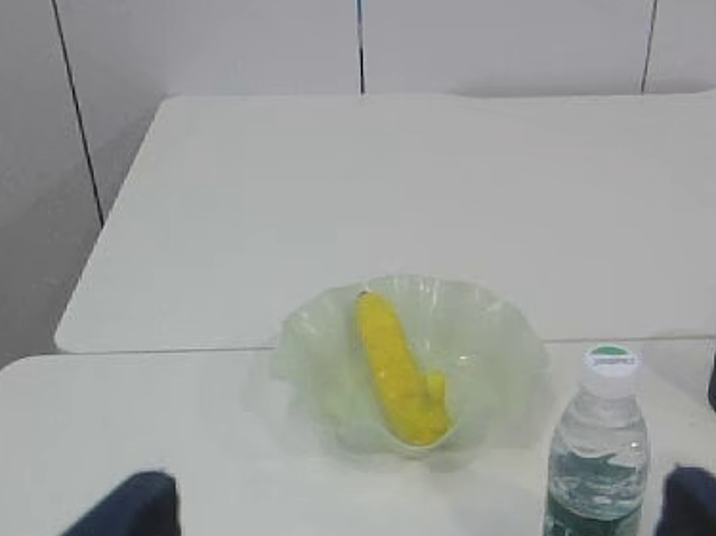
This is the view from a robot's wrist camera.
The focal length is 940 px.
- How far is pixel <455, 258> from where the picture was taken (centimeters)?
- about 96.9 cm
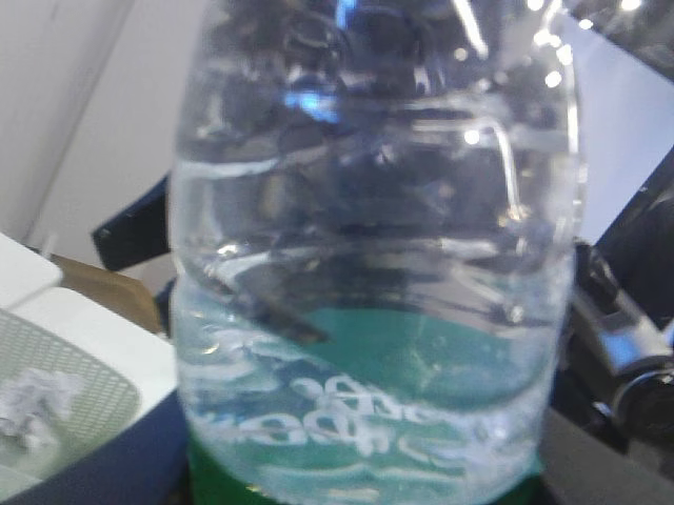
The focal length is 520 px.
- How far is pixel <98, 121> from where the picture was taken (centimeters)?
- about 169.9 cm
